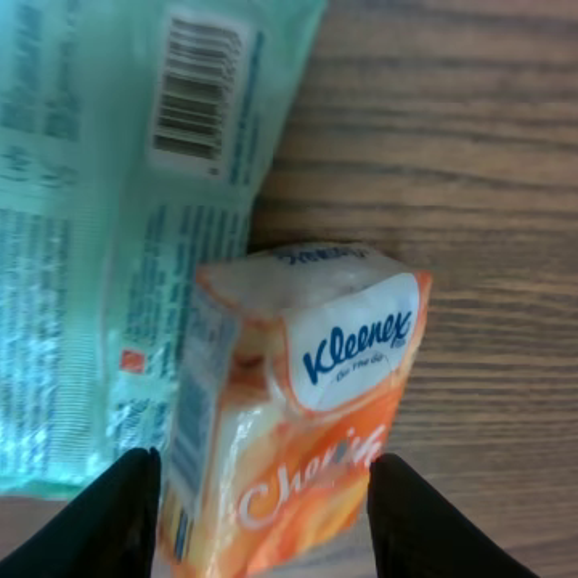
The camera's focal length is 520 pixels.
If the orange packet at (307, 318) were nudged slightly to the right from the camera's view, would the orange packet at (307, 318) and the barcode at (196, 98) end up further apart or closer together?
further apart
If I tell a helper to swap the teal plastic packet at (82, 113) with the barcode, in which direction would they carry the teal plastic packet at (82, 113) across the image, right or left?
right
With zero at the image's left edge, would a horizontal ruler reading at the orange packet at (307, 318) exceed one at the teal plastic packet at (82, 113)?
yes
